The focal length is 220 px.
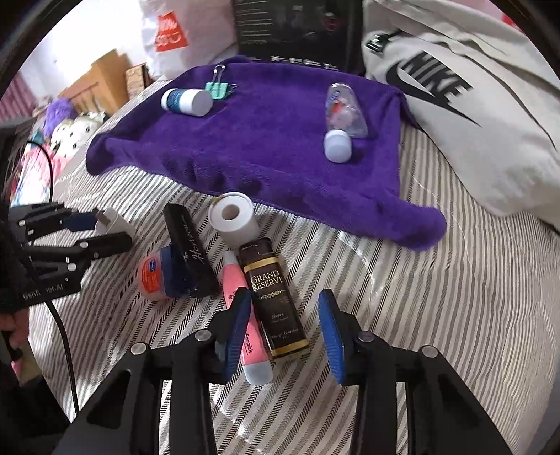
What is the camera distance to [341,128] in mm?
189

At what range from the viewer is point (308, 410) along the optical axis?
9.6cm

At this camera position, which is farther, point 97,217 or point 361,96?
point 361,96

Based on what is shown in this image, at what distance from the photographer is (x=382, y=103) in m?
0.199

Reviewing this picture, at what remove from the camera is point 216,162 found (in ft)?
0.485

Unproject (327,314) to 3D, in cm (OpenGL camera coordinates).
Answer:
(2.2, -3.9, -9.2)

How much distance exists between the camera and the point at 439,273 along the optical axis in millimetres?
131

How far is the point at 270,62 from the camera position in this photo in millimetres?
323

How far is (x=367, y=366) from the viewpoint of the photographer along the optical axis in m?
0.059

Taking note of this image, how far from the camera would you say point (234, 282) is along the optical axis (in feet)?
0.428

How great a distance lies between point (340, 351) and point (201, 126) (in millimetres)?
258

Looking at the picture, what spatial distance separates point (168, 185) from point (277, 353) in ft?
0.583

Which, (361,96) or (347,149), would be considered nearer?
(347,149)

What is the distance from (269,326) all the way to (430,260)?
0.417ft

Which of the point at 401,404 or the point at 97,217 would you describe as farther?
the point at 97,217

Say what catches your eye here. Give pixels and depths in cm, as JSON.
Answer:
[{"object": "black case", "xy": [187, 251], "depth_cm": 13.7}, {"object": "pink tube", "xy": [253, 342], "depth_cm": 11.1}, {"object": "white roll", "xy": [232, 218], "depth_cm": 14.0}, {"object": "brown Grand Reserve bottle", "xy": [271, 294], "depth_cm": 12.7}, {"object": "small orange jar", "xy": [154, 277], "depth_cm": 12.7}]

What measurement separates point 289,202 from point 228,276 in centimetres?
6.2

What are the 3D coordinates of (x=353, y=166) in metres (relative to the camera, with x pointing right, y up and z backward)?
(0.064, 0.054, -0.179)
